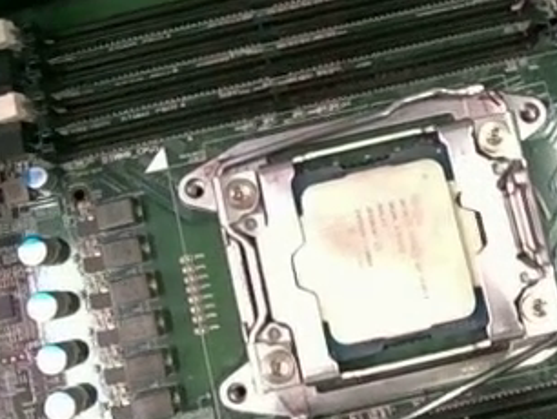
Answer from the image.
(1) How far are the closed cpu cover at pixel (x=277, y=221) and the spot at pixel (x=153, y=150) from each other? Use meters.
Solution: Best guess: 0.041 m.
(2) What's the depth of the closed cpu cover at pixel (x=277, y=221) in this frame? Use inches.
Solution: The closed cpu cover at pixel (x=277, y=221) sits about 7.5 in away.
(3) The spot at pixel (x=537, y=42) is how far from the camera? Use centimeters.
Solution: Its depth is about 19.5 cm.
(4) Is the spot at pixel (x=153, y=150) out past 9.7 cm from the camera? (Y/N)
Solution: Y.
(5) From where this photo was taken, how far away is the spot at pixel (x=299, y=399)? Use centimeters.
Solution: It's about 19.1 cm away.
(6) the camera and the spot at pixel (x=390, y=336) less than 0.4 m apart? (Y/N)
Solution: Y.
